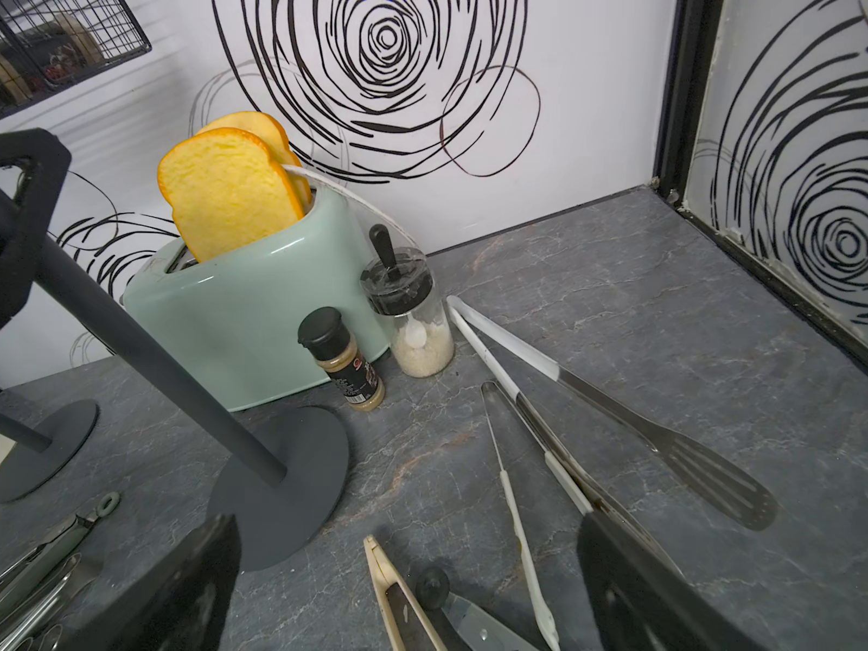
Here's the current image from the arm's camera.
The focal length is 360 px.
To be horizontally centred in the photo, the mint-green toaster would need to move right.
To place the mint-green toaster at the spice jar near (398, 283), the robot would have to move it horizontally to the right in the image.
